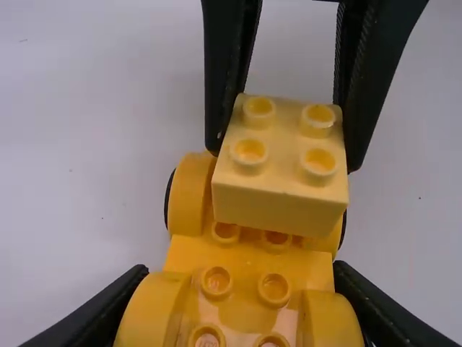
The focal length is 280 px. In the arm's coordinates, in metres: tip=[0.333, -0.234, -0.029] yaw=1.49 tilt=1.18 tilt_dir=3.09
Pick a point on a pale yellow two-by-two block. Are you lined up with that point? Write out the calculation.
Pale yellow two-by-two block: pixel (281, 141)
Where the gripper would land, going straight down: (238, 278)
Offset right in the picture ≈ 0.014 m
Offset up in the picture ≈ 0.020 m
Picture right, in the arm's axes = (cos(yaw), sin(yaw)) = (cos(1.49), sin(1.49)) = (0.081, 0.997)
Picture up, in the arm's axes = (-sin(yaw), cos(yaw)) = (-0.997, 0.081)
Move = offset right × picture right + offset up × picture up = 0.014 × (0.081, 0.997) + 0.020 × (-0.997, 0.081) = (-0.019, 0.016) m
Target = tip + move = (0.333, -0.234) + (-0.019, 0.016) = (0.314, -0.218) m
Length of the move = √((-0.019)² + 0.016²) = 0.025 m
Lined up (within 0.02 m)? 0.025 ≥ 0.02, so no
